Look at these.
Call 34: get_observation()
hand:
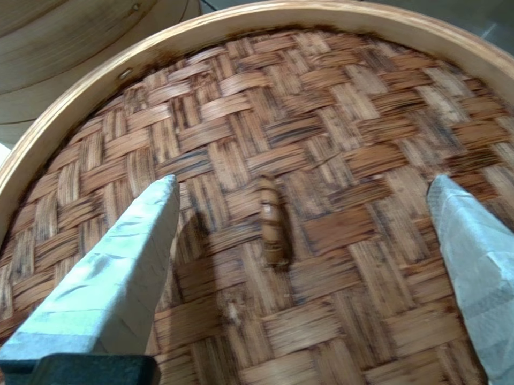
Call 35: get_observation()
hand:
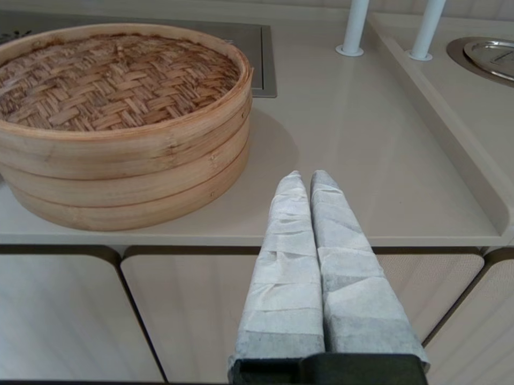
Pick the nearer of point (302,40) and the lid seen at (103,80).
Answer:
the lid seen at (103,80)
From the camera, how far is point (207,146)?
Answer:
31.1 centimeters
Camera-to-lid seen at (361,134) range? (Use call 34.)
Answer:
14.7 centimeters
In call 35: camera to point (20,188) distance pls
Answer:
30.9 centimeters
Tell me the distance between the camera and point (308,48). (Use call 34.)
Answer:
18.2 centimeters
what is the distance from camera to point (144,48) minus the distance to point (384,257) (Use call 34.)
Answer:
7.4 centimeters
